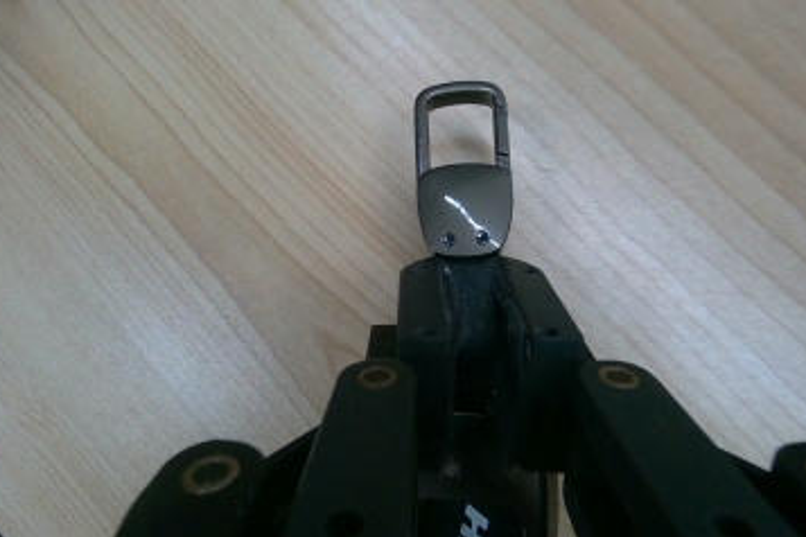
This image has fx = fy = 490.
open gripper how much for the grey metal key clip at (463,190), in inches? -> 0.6 inches.
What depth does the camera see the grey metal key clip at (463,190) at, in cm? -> 8.7 centimetres.
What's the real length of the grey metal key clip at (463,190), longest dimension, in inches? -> 1.3 inches.
